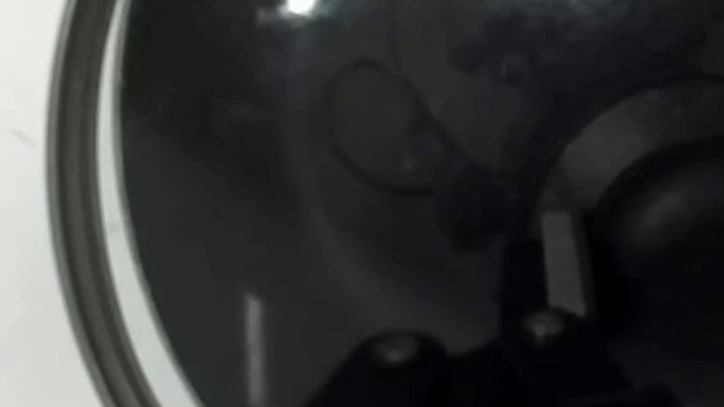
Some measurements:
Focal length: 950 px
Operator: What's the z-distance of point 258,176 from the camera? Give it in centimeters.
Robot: Roughly 21.7 cm.
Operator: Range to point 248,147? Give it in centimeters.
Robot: That's 21.6 cm.
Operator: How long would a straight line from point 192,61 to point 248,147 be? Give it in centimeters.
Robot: My estimate is 2.1 cm.
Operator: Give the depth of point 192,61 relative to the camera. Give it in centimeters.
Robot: Estimated at 21.2 cm.
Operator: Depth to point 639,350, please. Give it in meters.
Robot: Around 0.152 m.
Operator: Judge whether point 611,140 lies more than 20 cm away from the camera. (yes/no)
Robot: no
